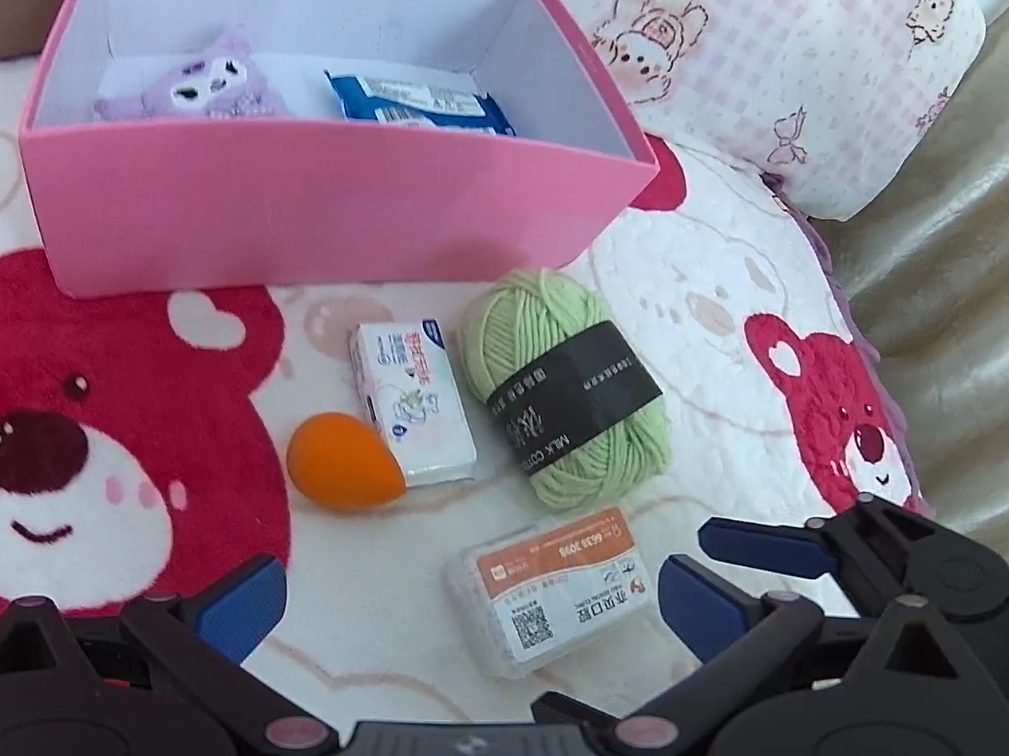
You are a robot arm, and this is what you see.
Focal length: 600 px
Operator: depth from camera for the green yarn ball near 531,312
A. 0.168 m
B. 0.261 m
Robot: B
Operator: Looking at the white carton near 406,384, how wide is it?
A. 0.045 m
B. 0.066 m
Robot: A
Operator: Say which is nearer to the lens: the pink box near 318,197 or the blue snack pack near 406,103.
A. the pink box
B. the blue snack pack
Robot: A
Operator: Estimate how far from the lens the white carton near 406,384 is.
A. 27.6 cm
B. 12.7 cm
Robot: A
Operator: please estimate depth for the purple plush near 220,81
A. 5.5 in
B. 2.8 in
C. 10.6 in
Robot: C
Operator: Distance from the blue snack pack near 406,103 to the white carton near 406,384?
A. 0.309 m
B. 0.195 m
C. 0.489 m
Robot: B
